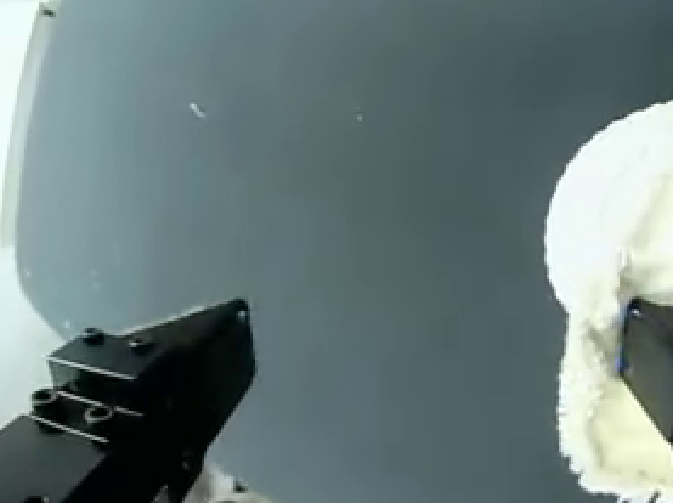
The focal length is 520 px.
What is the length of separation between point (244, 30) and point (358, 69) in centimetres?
8.1

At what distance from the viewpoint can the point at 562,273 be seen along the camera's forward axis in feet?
0.46

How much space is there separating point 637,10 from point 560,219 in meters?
0.10

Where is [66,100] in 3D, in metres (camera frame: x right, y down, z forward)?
(-0.230, -0.109, 0.374)

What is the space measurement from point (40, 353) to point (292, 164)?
152.6 cm

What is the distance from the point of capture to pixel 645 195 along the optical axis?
0.12 metres

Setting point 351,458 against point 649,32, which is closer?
point 649,32

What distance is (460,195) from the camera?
0.20 metres

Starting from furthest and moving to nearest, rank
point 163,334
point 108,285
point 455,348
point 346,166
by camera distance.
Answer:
point 108,285
point 346,166
point 455,348
point 163,334

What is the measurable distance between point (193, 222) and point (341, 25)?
0.14 meters

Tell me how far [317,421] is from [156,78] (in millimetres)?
223

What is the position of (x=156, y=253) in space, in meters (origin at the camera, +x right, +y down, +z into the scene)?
(-0.112, 0.006, 0.307)

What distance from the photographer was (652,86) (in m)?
0.15

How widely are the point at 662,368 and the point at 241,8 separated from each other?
10.37 inches

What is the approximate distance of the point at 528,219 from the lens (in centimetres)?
18.6

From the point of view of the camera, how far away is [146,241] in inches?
12.30

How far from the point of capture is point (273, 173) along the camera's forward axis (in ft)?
0.82

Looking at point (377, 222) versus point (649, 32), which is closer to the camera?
point (649, 32)

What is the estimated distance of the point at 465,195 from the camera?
0.20 m

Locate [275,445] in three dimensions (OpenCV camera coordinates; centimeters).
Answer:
(-3.6, 10.7, 26.7)

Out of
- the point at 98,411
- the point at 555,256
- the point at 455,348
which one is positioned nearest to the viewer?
the point at 98,411

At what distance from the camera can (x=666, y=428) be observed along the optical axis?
78mm

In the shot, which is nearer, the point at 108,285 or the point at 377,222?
the point at 377,222
